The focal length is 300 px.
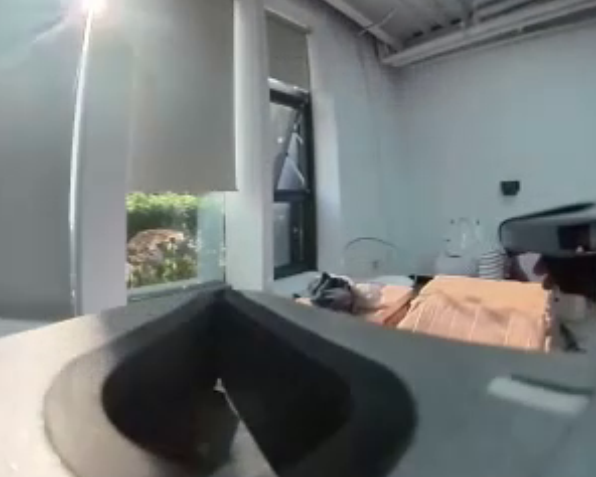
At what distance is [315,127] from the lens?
2.449 metres

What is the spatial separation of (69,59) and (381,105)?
9.431ft

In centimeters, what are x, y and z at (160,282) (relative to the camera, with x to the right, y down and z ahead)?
(-80.3, 29.9, 174.0)

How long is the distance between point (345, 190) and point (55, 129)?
2068 millimetres

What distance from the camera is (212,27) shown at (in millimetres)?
1547

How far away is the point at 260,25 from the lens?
5.328 feet

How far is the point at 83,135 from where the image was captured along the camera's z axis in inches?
39.21

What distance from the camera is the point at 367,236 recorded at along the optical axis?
2.821 m

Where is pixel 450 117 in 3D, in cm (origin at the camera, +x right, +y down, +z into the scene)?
(170.2, -119.3, 308.9)

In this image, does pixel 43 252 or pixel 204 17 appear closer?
pixel 43 252

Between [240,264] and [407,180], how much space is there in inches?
94.61

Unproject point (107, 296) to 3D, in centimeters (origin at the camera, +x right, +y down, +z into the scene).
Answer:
(-79.5, 29.8, 118.3)

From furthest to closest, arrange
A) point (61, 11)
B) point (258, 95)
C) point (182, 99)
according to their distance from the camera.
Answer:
point (258, 95) → point (182, 99) → point (61, 11)

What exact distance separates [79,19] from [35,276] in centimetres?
126.5

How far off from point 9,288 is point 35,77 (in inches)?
37.56

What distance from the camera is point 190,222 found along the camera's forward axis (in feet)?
6.049

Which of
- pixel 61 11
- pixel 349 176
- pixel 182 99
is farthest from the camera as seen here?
pixel 349 176

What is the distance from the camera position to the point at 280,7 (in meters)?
1.864

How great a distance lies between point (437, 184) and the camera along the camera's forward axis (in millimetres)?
3321

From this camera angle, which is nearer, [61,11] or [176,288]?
[61,11]

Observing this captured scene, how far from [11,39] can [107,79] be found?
509 mm

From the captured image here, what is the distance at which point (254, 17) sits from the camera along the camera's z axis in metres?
1.591

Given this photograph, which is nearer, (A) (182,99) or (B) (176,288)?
(A) (182,99)
